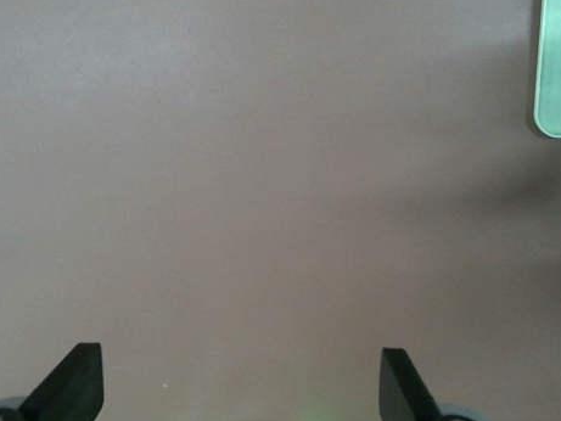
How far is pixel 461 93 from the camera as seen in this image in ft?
1.97

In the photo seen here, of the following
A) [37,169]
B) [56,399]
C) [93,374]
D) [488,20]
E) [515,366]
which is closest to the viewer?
[56,399]

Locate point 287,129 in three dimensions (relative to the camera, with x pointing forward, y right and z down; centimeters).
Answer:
(61.5, 0.9, -10.6)

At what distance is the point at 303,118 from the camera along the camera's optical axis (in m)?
0.61

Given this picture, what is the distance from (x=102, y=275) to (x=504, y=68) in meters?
0.61

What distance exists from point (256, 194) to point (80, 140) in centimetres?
24.5

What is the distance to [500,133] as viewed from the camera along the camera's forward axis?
2.016 ft

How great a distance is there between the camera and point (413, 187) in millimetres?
635

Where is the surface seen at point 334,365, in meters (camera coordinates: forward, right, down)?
(0.706, 0.079, 0.229)

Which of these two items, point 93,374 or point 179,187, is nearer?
point 93,374

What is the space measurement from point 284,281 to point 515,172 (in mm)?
345

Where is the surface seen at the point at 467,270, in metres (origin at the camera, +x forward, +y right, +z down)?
(0.664, 0.261, 0.084)

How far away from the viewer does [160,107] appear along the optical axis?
0.61 metres

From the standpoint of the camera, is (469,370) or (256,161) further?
(469,370)

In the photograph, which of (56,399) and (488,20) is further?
(488,20)

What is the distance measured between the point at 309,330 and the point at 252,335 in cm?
8.4

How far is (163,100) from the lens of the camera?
0.61m

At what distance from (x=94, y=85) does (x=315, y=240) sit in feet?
1.17

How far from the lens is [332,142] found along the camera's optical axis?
2.032 ft

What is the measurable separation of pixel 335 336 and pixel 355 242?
5.75 inches

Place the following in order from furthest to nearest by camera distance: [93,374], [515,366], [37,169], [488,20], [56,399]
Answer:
[515,366] → [37,169] → [488,20] → [93,374] → [56,399]

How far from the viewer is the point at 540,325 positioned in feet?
2.25

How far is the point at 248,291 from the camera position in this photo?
0.68m
